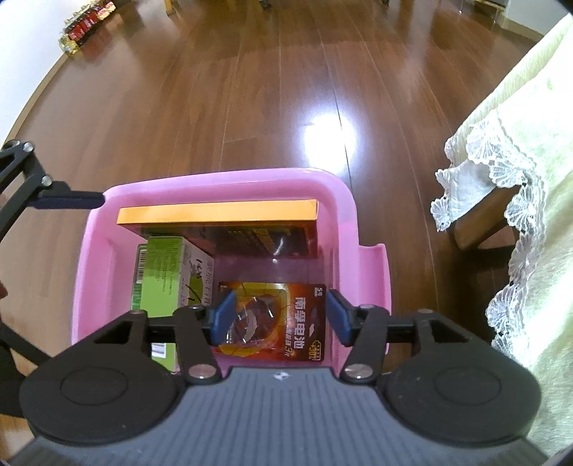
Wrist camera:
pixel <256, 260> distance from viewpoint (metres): 0.286
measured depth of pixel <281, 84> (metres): 0.674
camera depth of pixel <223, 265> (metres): 0.291
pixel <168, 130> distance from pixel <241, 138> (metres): 0.245
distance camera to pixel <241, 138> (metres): 0.624
